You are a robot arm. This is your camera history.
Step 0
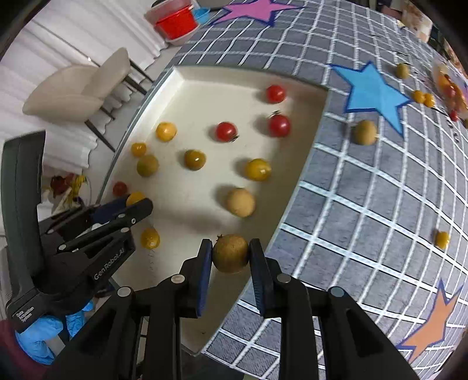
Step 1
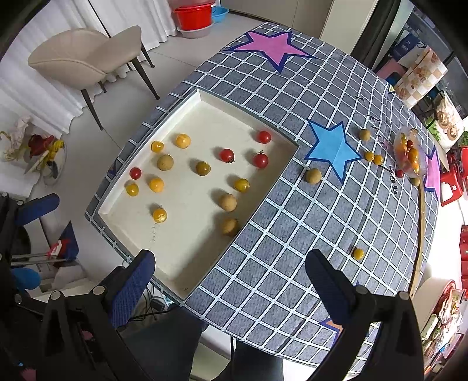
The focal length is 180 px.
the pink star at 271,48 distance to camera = 0.34m
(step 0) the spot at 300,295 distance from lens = 0.06m
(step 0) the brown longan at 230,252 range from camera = 0.11m
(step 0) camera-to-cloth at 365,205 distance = 0.13m
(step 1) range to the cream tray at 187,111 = 0.30m
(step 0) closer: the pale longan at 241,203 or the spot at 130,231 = the spot at 130,231
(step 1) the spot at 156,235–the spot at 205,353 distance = 0.61m
